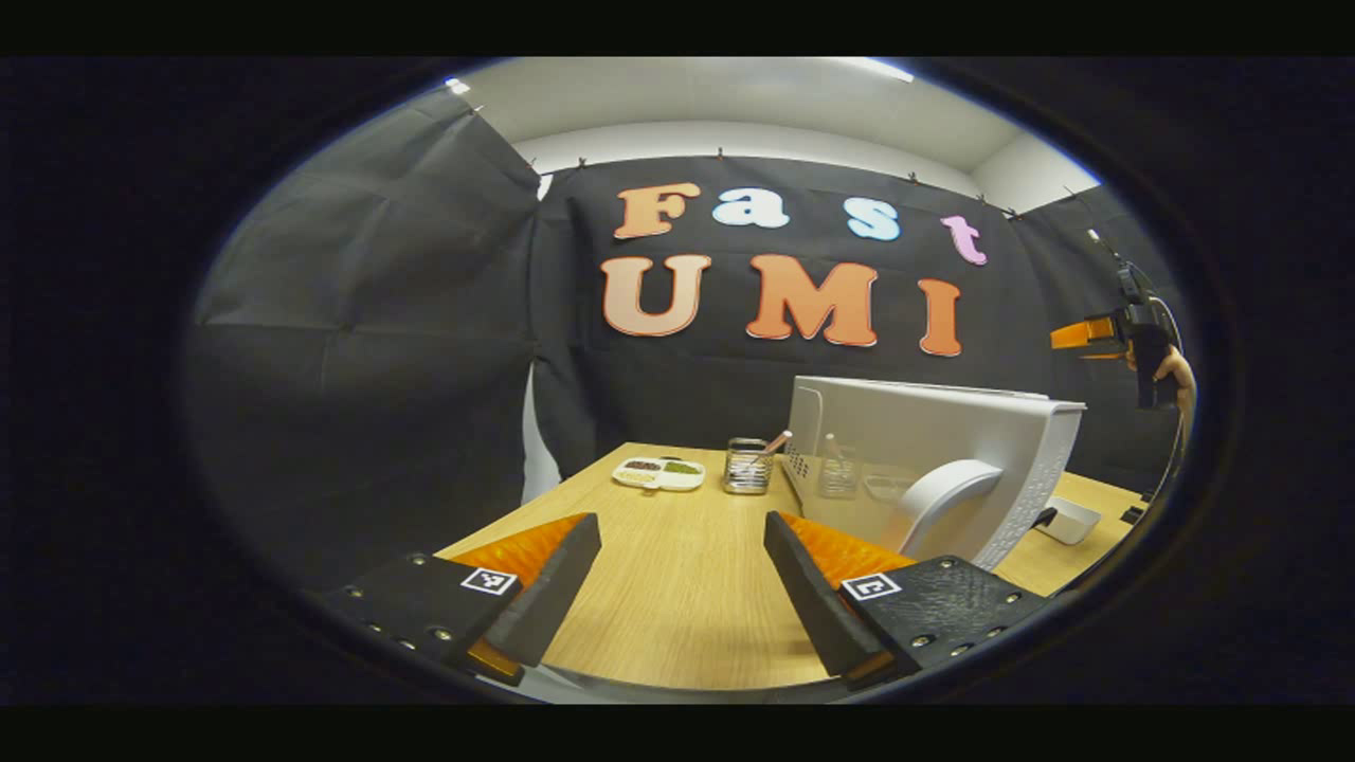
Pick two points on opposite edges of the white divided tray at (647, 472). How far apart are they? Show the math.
Physical span ≈ 17.2 cm
Opposite edges: (614, 471), (704, 477)
Span in pixels = √((704 - 614)² + (477 - 471)²) = 90 px
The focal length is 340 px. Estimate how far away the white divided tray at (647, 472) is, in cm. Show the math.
Distance = focal length · physical span / span in pixels = 340 · 17.2 / 90 = 65.0 cm
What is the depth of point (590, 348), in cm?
98.5
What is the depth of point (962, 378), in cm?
76.0
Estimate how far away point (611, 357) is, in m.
0.966
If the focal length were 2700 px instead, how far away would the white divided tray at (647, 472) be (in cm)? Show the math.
Distance = focal length · physical span / span in pixels = 2700 · 17.2 / 90 = 516.0 cm
